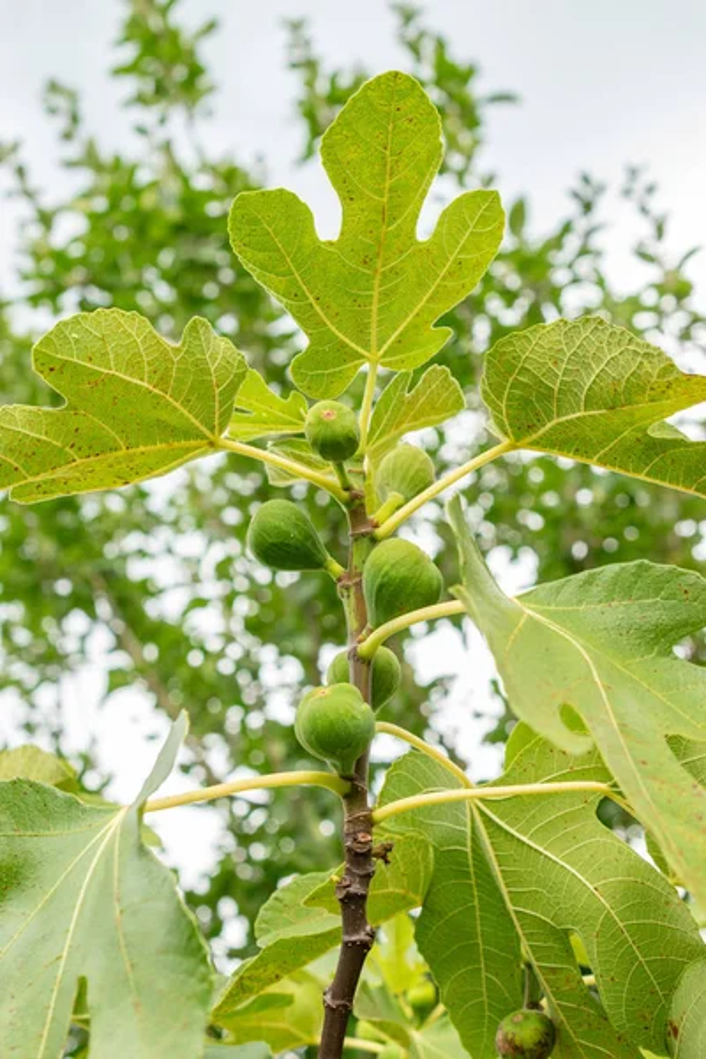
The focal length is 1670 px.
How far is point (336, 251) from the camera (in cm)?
78.7
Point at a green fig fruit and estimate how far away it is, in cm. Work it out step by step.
Position in the image: (286, 539)
Edge pixels: (255, 516), (336, 574)
Size in pixels = √((336 - 255)² + (574 - 516)²) = 100 px
True size ≈ 4.8 cm
Depth = focal length × true size / size in pixels = 1670 × 4.8 / 100 = 80.2 cm
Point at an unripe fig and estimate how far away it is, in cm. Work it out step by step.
Position in the image: (336, 726)
Edge pixels: (325, 687), (348, 775)
Size in pixels = √((348 - 325)² + (775 - 687)²) = 91 px
True size ≈ 3.9 cm
Depth = focal length × true size / size in pixels = 1670 × 3.9 / 91 = 71.6 cm
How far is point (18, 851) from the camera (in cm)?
72.2
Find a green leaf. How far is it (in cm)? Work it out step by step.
Position in the image: (371, 242)
Edge pixels: (329, 394), (413, 80)
Size in pixels = √((413 - 329)² + (394 - 80)²) = 325 px
True size ≈ 15.4 cm
Depth = focal length × true size / size in pixels = 1670 × 15.4 / 325 = 79.1 cm
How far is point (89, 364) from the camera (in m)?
0.76
